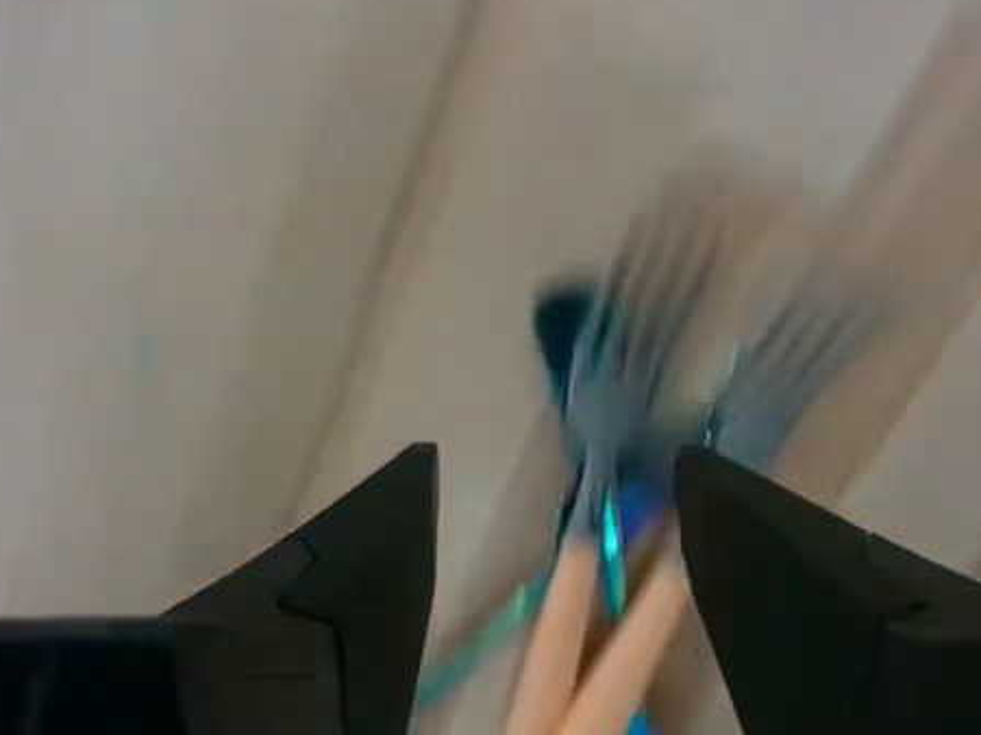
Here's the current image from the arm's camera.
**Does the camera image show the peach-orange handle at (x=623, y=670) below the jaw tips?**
yes

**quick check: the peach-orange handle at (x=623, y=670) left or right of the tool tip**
right

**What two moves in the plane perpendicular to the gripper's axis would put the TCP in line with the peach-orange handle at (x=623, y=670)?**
right: 1.1 inches, then down: 4.3 inches

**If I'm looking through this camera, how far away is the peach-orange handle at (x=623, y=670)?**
8.4 inches

